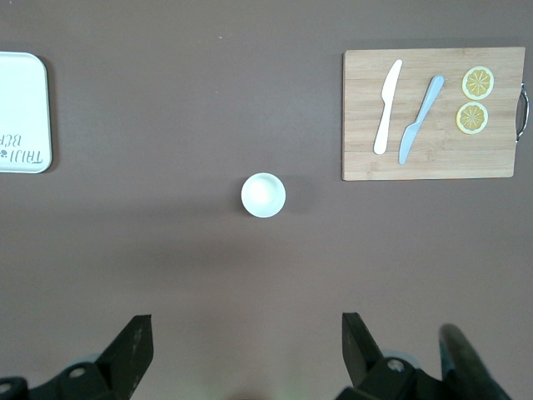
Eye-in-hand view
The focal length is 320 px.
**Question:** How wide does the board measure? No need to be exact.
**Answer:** 33 cm

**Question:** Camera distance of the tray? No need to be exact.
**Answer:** 60 cm

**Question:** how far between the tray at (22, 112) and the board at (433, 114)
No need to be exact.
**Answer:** 78 cm

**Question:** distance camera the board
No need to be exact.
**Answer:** 61 cm

